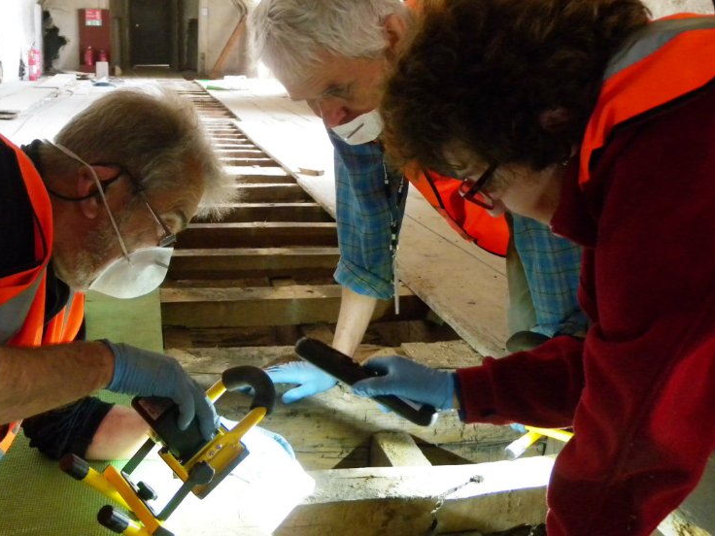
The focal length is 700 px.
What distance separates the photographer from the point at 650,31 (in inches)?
38.2

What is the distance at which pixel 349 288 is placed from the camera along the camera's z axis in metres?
2.48

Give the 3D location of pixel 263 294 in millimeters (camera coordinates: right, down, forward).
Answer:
(-400, 114, 2962)

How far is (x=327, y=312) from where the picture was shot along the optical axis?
3.01m

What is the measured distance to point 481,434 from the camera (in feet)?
7.50

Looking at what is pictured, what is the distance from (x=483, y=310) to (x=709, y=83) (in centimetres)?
198

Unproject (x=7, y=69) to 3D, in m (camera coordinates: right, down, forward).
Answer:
(-4.91, -2.78, 9.62)

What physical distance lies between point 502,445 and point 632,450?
137 cm

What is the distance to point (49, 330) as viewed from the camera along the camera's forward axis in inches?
61.2

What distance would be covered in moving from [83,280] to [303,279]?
7.21 ft

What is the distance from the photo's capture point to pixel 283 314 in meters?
2.95

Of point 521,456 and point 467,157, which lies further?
point 521,456

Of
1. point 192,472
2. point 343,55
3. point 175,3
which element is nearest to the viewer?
point 192,472

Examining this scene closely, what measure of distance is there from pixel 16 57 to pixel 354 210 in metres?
9.79

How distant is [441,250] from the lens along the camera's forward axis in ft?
12.0

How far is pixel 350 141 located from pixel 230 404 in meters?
0.90

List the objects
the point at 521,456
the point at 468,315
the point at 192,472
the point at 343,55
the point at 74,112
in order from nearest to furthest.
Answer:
the point at 192,472 → the point at 343,55 → the point at 521,456 → the point at 468,315 → the point at 74,112

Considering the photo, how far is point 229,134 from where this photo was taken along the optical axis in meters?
6.98

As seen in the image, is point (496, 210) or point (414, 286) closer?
point (496, 210)

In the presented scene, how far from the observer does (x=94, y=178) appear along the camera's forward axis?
132 cm

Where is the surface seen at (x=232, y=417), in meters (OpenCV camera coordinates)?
(-0.39, 0.47, 2.17)

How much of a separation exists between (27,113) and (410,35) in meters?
6.50

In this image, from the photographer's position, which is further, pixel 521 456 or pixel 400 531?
pixel 521 456
